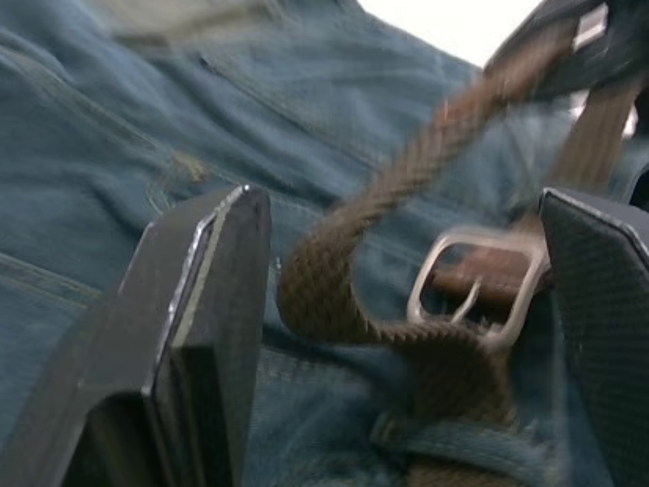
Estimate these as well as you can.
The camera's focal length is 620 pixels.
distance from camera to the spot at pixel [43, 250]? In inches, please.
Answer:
9.2
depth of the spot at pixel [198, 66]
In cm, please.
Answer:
35.9
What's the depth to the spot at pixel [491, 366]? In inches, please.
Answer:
7.3
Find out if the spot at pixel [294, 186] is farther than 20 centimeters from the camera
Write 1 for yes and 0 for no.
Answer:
1
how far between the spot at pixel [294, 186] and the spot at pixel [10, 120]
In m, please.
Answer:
0.129
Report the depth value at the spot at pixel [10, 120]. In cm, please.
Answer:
27.6
